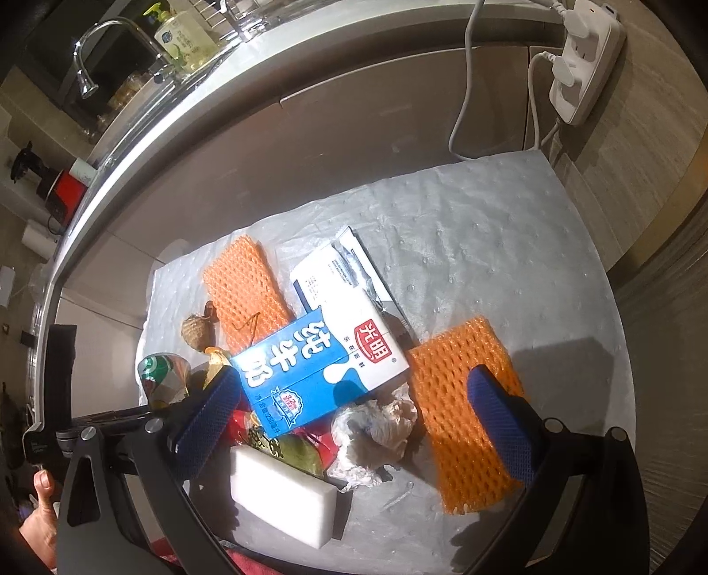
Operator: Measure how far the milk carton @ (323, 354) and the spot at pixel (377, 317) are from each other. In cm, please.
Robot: Approximately 4.1 centimetres.
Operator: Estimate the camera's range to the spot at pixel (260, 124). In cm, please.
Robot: Approximately 26.9 centimetres.
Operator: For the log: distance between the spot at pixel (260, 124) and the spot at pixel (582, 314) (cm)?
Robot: Approximately 38.0 centimetres.
